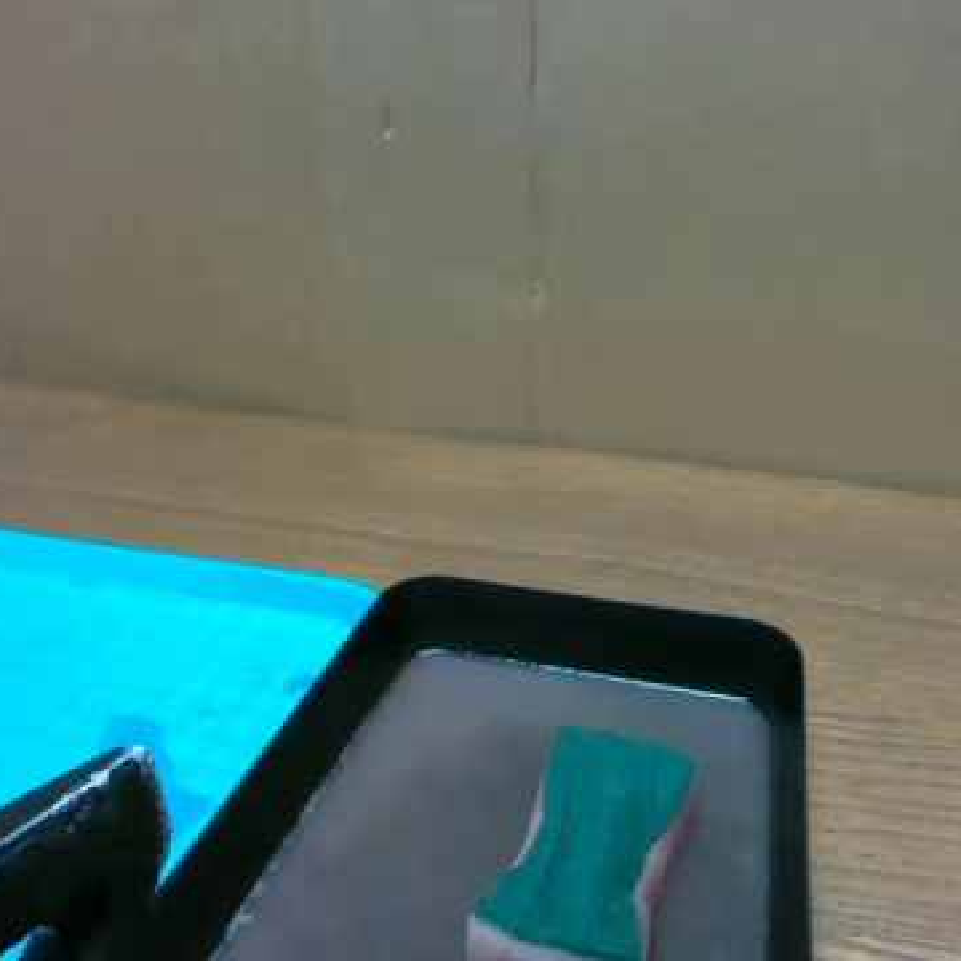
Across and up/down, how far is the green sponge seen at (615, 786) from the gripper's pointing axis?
1.3 centimeters to the right, 15.5 centimeters down

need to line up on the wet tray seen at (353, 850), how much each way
8.0 centimeters to the left, 18.0 centimeters down

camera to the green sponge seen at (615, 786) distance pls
30.5 centimeters

